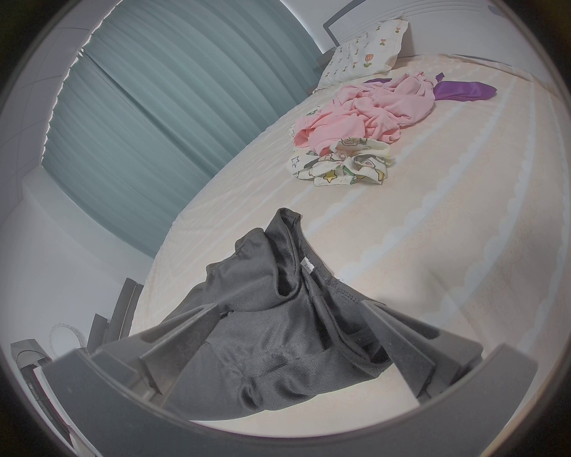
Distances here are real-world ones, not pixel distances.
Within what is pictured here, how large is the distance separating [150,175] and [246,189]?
1605 mm

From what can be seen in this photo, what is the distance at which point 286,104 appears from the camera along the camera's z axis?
1195 millimetres

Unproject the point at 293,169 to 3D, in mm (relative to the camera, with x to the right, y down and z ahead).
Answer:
(17, -111, 275)

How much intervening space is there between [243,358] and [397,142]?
0.349 metres

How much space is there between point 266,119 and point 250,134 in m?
0.208

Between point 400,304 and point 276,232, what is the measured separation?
15.8 cm

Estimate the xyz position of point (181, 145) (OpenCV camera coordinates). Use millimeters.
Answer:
(-981, -798, 1188)

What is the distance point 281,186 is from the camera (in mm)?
317

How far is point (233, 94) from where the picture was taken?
40.92 inches

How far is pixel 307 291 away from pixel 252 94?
158.6cm

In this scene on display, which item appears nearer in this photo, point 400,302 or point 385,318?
point 385,318

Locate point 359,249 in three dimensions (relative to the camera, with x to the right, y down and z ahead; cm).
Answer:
(7.4, 2.1, 14.4)

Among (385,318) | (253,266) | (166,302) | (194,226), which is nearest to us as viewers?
(385,318)

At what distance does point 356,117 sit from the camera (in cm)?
19.3

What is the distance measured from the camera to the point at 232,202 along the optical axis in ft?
1.472

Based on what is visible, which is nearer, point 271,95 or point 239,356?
point 239,356

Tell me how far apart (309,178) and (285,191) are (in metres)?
0.059

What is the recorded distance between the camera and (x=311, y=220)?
207 millimetres

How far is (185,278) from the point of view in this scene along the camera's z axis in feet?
1.196

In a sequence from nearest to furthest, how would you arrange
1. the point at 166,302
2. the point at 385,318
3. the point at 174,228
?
the point at 385,318 < the point at 166,302 < the point at 174,228

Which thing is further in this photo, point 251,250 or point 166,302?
point 166,302

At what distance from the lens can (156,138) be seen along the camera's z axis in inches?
42.01

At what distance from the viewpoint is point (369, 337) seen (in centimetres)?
9.0
